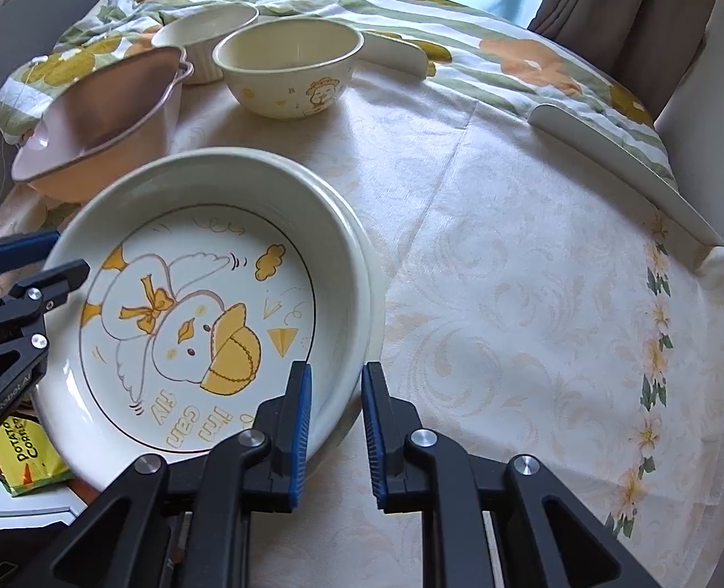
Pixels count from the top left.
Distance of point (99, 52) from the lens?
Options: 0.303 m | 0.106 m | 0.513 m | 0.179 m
0.513 m

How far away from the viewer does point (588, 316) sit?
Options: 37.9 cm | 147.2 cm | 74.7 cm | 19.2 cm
19.2 cm

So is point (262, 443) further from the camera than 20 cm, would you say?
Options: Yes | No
No

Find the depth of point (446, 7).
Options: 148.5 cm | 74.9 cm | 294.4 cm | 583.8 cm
74.9 cm

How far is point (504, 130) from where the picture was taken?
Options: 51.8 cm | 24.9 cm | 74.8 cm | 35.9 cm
24.9 cm

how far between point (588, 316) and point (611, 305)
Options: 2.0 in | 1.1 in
1.1 in

